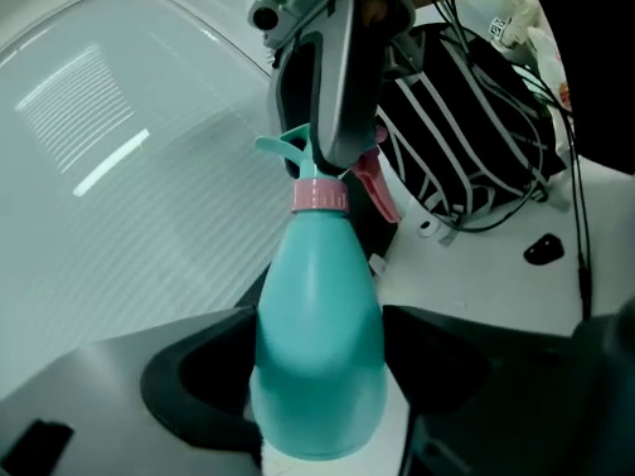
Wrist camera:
The pink collar located at (321, 197) is roughly 15 mm across.
The overall length of the pink collar located at (321, 197) works out to 25 mm.
